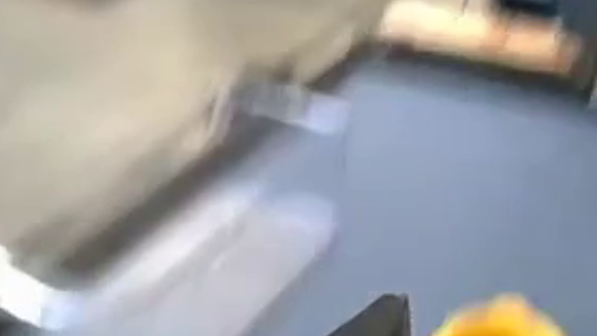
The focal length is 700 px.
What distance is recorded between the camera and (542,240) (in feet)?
1.84

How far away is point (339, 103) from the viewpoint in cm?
79.2

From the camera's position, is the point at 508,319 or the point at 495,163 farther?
the point at 495,163

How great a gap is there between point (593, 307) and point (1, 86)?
2.94 m

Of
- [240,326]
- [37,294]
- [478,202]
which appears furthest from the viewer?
[478,202]

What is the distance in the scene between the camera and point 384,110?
2.546 feet

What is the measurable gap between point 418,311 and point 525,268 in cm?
10.0

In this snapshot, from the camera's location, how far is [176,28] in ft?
11.27

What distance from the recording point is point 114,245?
60.2cm

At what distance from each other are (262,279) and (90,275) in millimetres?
132

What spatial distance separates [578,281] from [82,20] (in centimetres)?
337.4

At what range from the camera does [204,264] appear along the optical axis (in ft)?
1.90

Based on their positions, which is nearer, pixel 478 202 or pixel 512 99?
pixel 478 202

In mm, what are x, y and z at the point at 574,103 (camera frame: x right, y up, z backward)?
(314, 75, -753)

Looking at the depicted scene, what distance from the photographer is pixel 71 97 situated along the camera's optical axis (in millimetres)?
2936

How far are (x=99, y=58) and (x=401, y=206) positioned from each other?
2.79 meters

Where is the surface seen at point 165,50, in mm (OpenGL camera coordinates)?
(-546, 504, -3237)

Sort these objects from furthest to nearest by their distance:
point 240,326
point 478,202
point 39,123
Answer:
point 39,123 > point 478,202 > point 240,326

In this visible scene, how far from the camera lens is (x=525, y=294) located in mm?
509

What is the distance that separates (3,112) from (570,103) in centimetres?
253.2

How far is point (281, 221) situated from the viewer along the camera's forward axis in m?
0.61

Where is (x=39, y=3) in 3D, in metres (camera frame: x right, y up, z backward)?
(-1.222, 0.797, -3.795)
